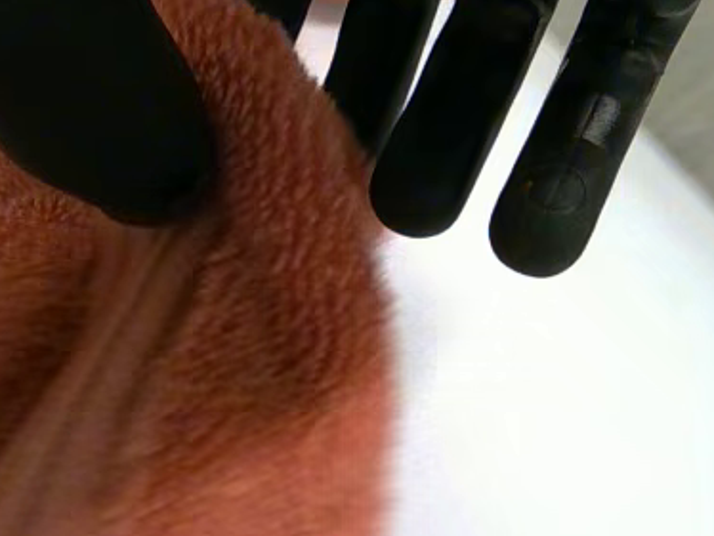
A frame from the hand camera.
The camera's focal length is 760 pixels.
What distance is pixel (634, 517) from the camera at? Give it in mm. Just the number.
242
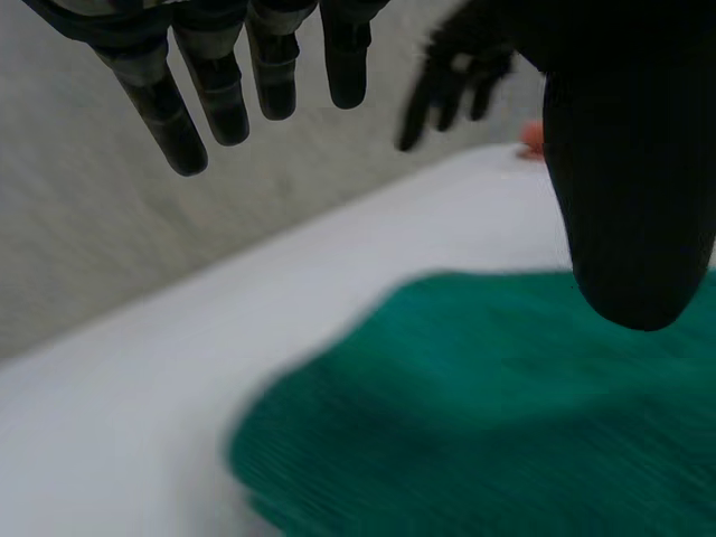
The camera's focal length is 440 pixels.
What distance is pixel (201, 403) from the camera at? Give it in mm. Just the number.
304
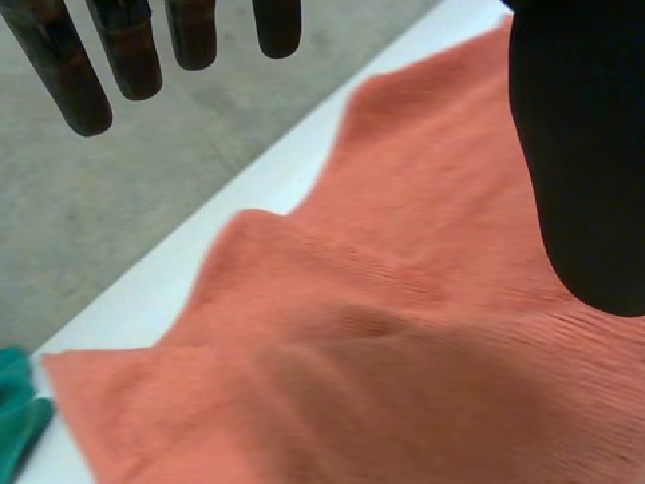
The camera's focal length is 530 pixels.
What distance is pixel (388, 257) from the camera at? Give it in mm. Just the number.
343
